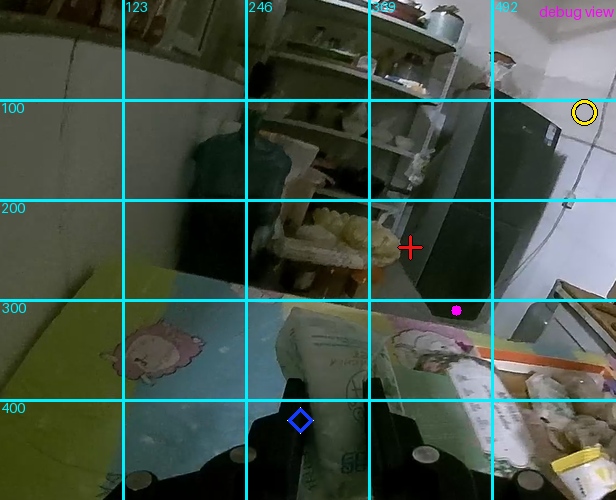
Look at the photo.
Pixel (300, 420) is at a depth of 9 centimetres.
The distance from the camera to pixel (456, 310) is 219 centimetres.
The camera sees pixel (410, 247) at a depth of 219 centimetres.
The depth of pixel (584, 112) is 158 centimetres.
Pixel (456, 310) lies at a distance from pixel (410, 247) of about 55 centimetres.
